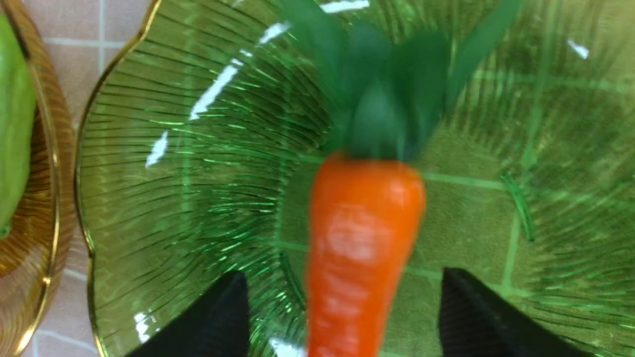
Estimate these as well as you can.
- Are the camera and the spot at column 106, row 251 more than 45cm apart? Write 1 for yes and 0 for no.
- 0
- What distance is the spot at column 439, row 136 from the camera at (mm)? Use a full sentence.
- The spot at column 439, row 136 lies at roughly 165mm from the camera.
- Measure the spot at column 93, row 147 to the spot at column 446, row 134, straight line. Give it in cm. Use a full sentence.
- The 3D distance between the spot at column 93, row 147 and the spot at column 446, row 134 comes to 13.4cm.
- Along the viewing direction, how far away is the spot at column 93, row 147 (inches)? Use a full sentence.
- The range from the camera to the spot at column 93, row 147 is 6.9in.
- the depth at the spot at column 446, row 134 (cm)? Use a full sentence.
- In this image, the depth of the spot at column 446, row 134 is roughly 16.5cm.
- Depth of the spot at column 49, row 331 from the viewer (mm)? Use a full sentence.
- The distance between the lens and the spot at column 49, row 331 is 217mm.
